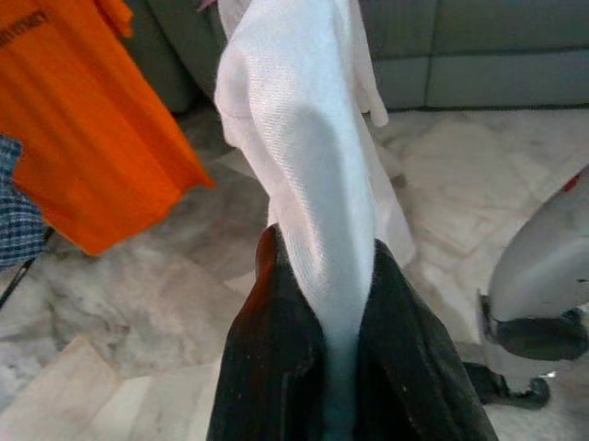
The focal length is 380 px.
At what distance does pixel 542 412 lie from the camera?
0.611 meters

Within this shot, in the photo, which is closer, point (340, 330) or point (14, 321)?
point (340, 330)

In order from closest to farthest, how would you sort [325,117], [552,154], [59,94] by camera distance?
[325,117]
[59,94]
[552,154]

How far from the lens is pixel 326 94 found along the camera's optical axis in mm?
61

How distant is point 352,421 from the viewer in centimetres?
6.4

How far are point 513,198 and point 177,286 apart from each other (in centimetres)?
84.9

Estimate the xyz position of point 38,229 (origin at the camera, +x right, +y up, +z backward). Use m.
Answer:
(-0.459, -0.016, -0.653)

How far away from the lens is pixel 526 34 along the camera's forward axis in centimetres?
83.9

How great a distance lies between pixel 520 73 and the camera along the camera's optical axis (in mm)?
923

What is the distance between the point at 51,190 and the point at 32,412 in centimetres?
49.4

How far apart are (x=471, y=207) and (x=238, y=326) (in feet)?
3.097

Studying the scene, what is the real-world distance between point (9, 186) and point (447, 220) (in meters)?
0.880

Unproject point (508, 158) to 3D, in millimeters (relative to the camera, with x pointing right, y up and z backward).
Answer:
(552, 161, -951)

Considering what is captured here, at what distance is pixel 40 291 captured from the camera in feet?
3.261

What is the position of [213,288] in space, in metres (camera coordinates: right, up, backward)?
(-0.200, -0.166, -0.891)

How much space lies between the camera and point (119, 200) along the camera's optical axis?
891mm

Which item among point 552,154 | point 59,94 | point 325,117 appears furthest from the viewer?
point 552,154

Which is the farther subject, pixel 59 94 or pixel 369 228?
pixel 59 94

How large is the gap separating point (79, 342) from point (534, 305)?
943 mm

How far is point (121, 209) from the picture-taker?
90.5cm

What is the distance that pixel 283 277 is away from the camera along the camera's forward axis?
0.207 feet

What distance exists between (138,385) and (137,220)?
392 mm
